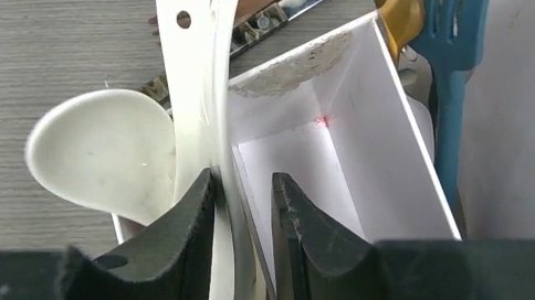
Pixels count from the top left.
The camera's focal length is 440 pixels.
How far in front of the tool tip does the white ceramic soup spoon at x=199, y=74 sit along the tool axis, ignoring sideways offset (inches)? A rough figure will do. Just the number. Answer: 1
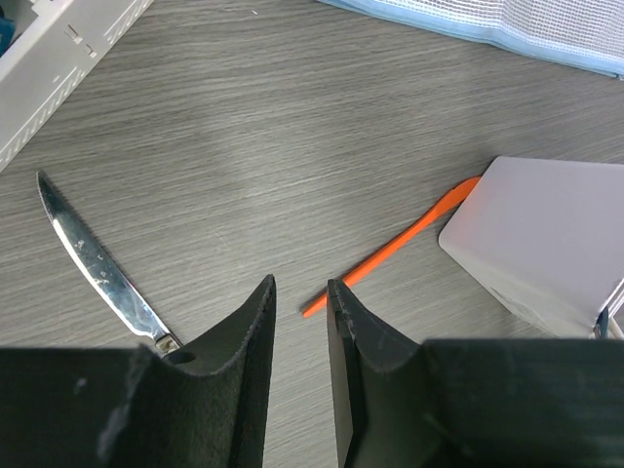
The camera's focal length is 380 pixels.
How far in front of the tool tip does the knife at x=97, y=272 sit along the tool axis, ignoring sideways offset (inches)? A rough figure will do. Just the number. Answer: 2
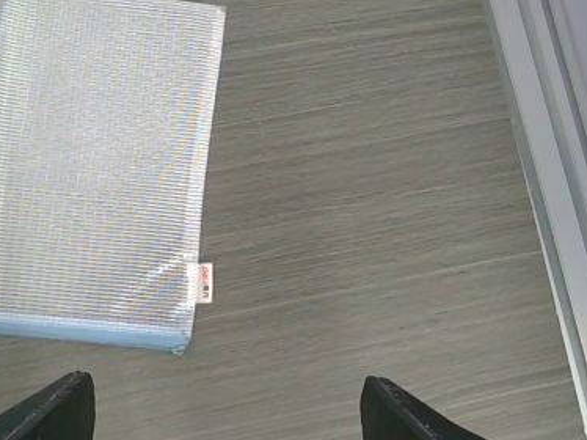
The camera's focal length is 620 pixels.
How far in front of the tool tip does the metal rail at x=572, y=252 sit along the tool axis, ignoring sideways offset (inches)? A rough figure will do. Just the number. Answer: 9
